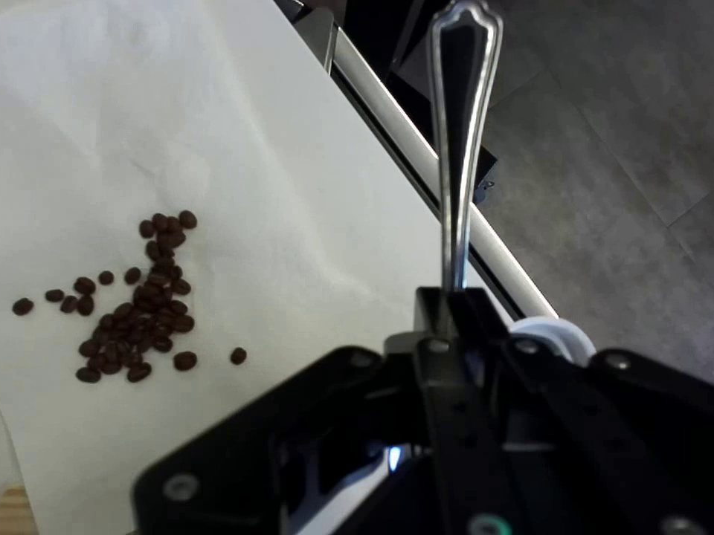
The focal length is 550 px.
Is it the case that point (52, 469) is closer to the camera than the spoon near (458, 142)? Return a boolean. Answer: False
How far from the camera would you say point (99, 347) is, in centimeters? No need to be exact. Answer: I'd estimate 28 centimeters.
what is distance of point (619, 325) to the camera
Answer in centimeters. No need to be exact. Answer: It's roughly 123 centimeters from the lens.
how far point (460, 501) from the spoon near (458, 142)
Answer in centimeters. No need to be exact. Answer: Close to 10 centimeters.
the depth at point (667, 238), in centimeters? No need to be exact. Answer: 126 centimeters from the camera.
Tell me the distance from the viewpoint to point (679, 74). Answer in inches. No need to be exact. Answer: Maybe 51 inches.
